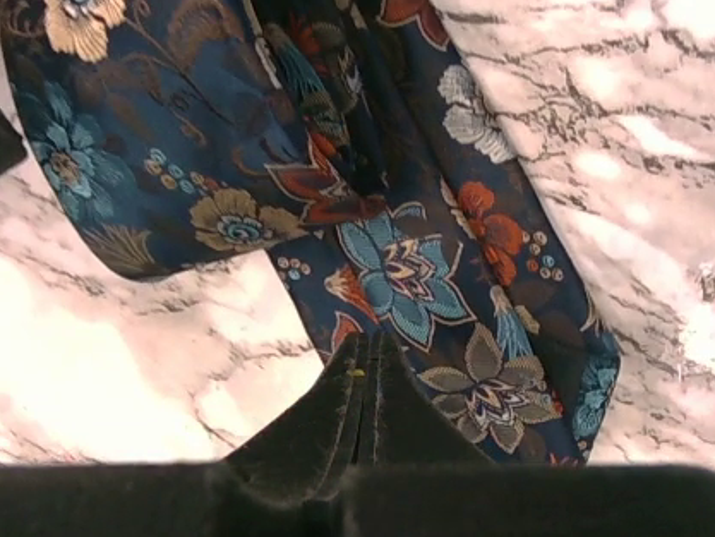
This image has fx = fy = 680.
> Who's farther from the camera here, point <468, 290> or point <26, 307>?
Point <26, 307>.
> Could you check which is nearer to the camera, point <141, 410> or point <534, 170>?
Point <534, 170>.
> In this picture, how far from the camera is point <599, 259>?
About 16.4 cm.
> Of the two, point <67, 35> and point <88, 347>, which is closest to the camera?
Point <67, 35>.
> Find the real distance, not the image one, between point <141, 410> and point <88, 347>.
About 2.8 cm.
